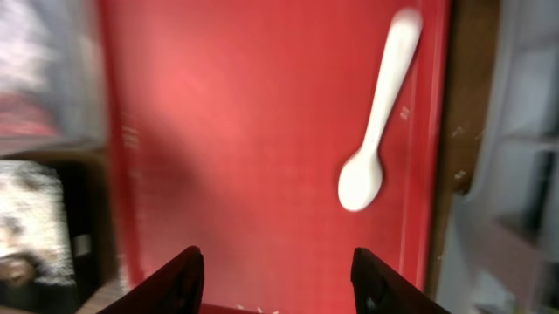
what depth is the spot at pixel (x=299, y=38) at Approximately 23.4 cm
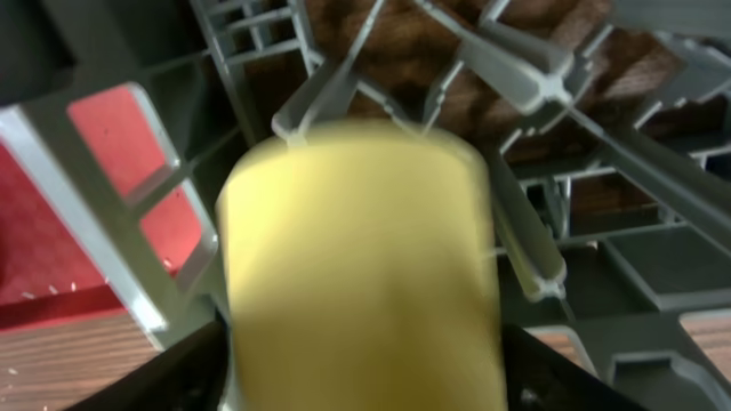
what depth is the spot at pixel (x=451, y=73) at Approximately 14.5 cm
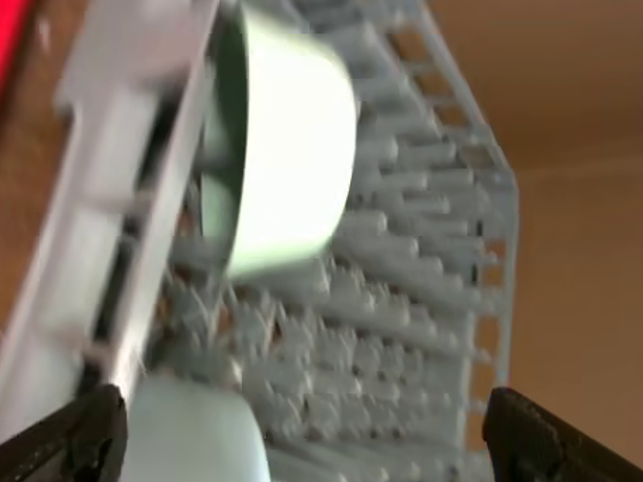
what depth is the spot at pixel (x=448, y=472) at Approximately 51.7 cm
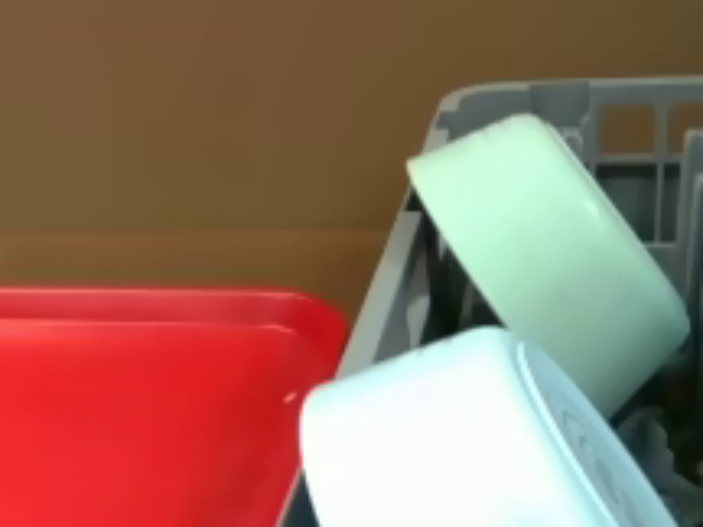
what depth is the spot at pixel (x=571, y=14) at Approximately 57.6 cm
